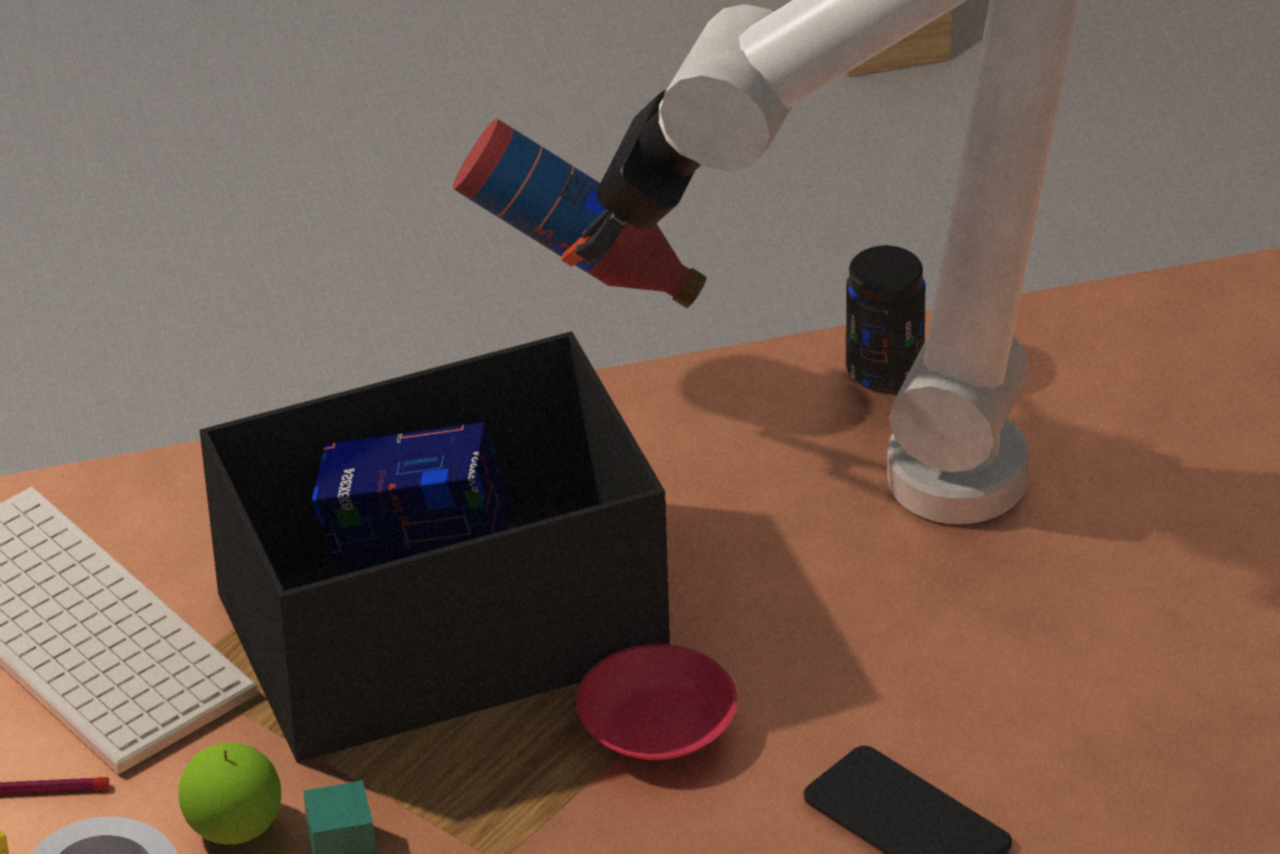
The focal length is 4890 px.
the bowl located at (656, 701) camera depth - 3.69 m
sensor-to-cube located at (339, 819) distance - 3.55 m
distance from camera to the jar located at (884, 315) - 3.90 m
pixel (870, 354) depth value - 3.93 m
the bottle located at (566, 212) depth estimate - 3.81 m
